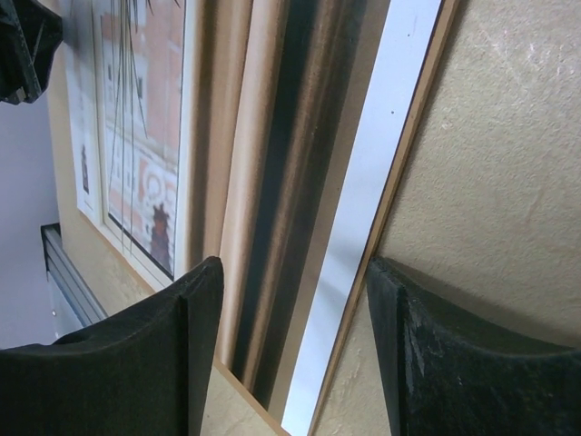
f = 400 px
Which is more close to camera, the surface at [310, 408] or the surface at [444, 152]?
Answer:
the surface at [444, 152]
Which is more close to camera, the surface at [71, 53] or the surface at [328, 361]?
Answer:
the surface at [328, 361]
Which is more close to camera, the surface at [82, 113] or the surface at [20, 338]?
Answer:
the surface at [82, 113]
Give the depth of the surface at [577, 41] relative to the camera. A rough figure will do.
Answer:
9 centimetres
